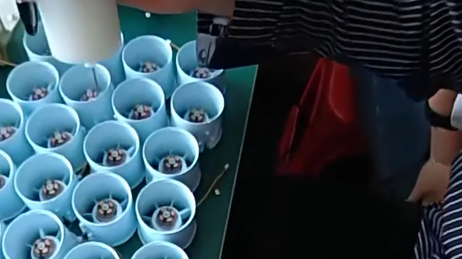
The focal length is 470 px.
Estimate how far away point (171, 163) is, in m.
0.42
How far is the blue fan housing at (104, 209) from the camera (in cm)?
42.4
